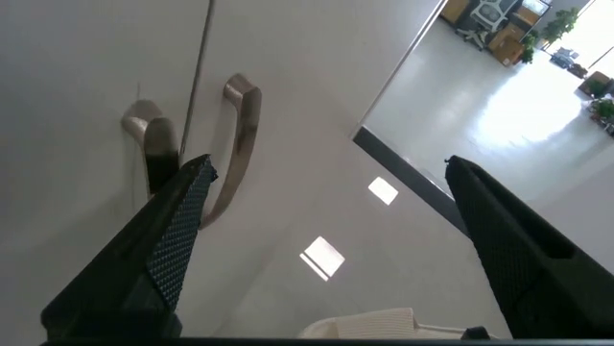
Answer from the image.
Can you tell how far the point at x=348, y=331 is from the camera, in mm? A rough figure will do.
Close to 278 millimetres.
